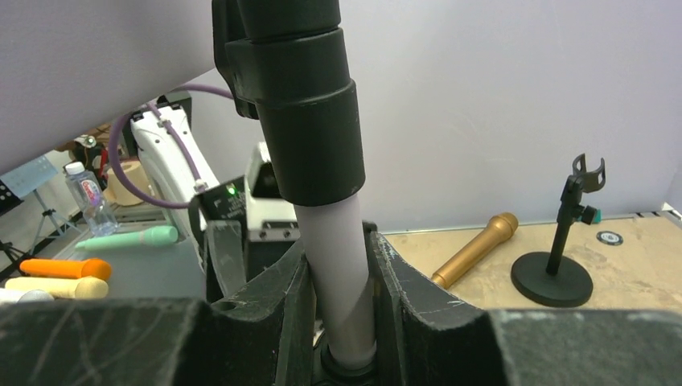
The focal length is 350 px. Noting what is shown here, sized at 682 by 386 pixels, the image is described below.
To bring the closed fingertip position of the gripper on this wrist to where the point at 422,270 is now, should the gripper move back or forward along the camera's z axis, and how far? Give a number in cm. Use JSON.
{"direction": "forward", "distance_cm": 46.7}

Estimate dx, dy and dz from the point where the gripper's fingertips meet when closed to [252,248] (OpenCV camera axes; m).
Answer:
(-0.070, 0.013, 0.119)

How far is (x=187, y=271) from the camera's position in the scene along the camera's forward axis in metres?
0.683

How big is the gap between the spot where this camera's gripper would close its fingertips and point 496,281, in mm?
503

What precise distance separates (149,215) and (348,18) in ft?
2.380

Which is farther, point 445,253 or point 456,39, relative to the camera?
point 445,253

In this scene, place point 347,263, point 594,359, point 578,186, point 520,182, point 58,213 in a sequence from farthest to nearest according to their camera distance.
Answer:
point 58,213, point 520,182, point 578,186, point 347,263, point 594,359

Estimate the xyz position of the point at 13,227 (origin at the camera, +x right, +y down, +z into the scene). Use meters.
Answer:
(-2.003, 0.181, 2.068)

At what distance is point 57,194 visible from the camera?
229.4 centimetres

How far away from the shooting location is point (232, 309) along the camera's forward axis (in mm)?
70

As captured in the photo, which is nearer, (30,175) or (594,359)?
(594,359)

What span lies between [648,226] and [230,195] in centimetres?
74.1

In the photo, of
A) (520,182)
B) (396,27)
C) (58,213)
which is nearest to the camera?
(396,27)

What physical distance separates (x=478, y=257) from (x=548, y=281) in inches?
4.31

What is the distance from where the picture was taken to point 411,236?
70.4cm

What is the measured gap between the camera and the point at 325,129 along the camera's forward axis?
88 millimetres

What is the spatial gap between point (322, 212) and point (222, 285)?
0.505 feet

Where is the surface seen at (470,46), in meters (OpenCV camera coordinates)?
(0.210, -0.258, 0.590)

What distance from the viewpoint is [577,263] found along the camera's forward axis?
1.841 ft

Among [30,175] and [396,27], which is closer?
[396,27]

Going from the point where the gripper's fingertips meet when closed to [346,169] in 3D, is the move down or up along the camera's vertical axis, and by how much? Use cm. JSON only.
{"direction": "up", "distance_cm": 3.4}

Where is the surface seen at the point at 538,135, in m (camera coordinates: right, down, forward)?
(0.362, -0.118, 0.658)

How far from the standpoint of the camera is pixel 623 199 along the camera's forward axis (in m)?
0.710

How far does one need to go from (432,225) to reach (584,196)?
314 millimetres

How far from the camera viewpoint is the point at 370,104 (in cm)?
65.1

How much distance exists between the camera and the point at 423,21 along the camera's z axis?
0.576 meters

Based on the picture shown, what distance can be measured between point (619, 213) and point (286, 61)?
871mm
